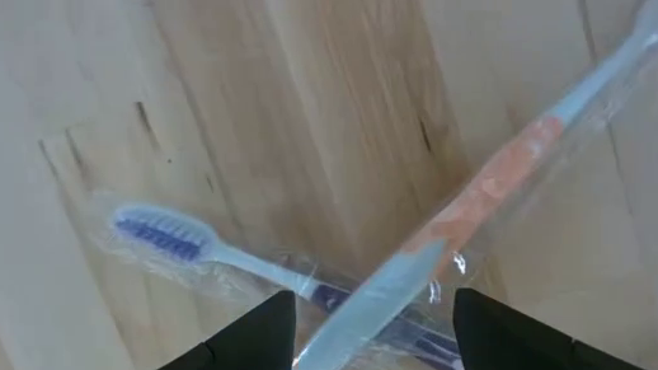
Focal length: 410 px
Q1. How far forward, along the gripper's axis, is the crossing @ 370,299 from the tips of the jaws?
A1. Approximately 0.5 in.

